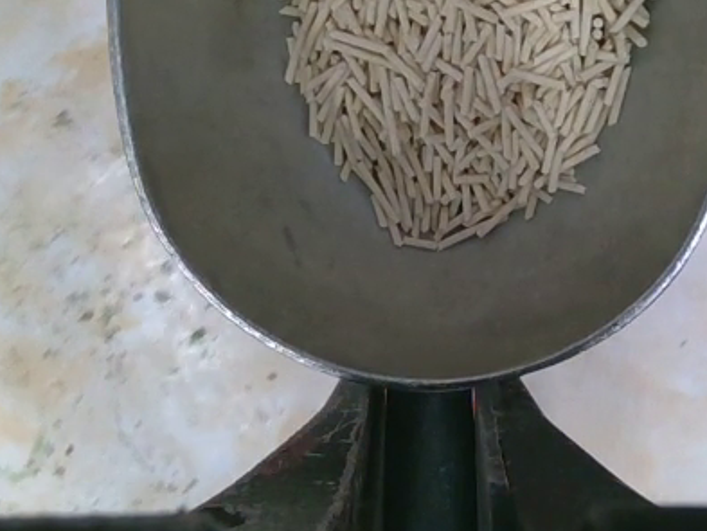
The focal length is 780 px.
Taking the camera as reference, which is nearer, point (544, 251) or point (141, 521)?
point (141, 521)

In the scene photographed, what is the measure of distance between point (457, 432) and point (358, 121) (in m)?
0.054

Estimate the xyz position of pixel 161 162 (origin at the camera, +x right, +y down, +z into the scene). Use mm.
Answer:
(-26, -14, 114)

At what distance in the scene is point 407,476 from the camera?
4.24 inches

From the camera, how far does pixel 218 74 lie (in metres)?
0.124

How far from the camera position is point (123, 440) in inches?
7.84

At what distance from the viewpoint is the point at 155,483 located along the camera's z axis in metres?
0.202

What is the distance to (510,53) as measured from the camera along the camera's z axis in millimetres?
122

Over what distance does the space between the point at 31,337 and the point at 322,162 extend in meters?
0.098

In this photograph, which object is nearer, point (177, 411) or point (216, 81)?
point (216, 81)

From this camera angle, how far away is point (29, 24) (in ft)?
0.548

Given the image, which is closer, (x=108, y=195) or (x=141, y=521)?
(x=141, y=521)

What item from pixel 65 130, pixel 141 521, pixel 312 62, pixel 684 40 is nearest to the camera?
pixel 141 521

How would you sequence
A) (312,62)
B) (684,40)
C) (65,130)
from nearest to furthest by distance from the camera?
(684,40) < (312,62) < (65,130)

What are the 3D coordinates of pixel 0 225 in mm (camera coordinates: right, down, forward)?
(-77, -9, 185)

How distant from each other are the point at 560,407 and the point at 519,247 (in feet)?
0.202

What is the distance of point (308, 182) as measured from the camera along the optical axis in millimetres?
131

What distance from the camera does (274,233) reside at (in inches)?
4.84

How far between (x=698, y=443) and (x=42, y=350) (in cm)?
15.4

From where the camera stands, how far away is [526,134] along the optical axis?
0.408 feet

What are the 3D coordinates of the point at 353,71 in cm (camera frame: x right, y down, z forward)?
(0.0, -3.2, 12.9)

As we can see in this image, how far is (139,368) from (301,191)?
3.22 inches
